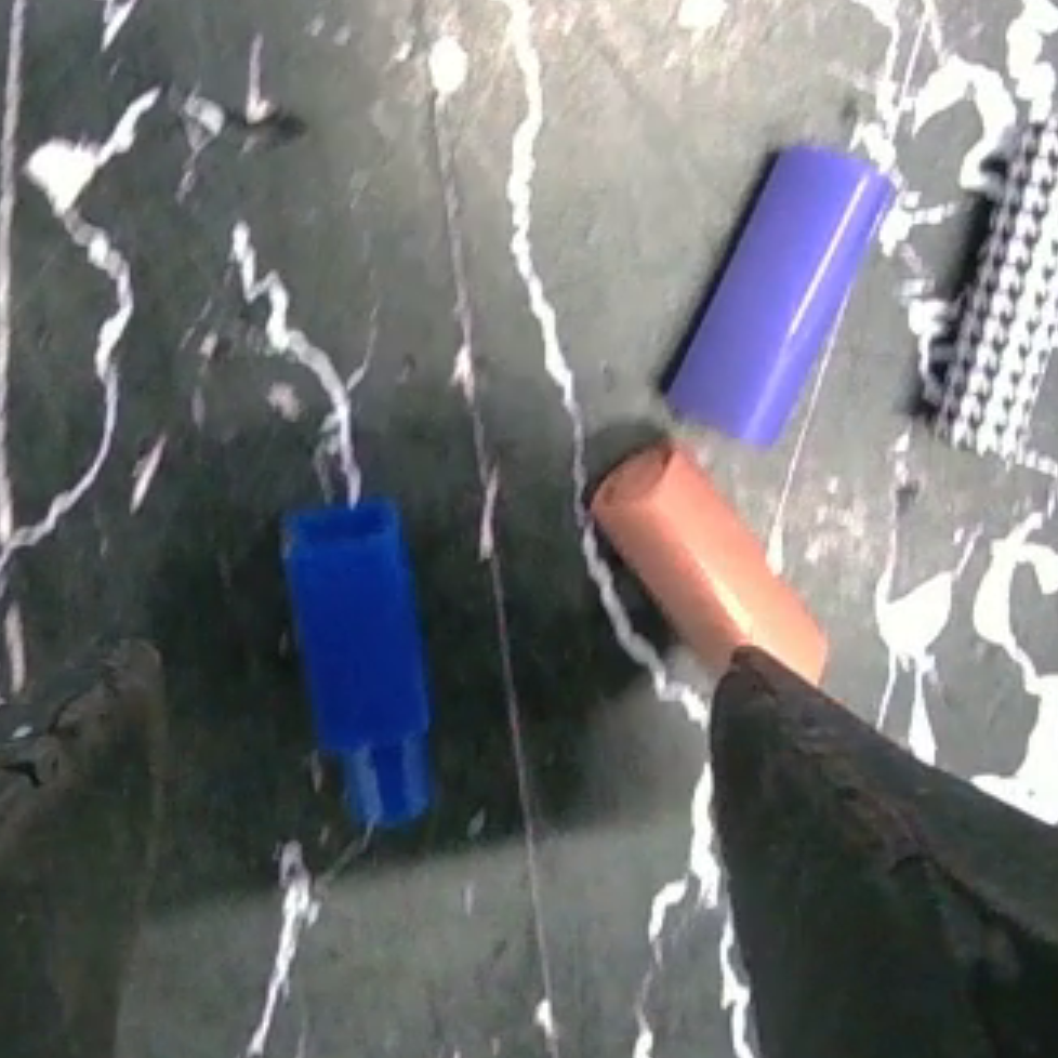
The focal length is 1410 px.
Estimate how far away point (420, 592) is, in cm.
15.5
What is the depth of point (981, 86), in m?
0.149
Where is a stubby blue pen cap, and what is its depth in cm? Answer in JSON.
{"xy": [770, 313], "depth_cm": 14.3}
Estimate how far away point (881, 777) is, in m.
0.102
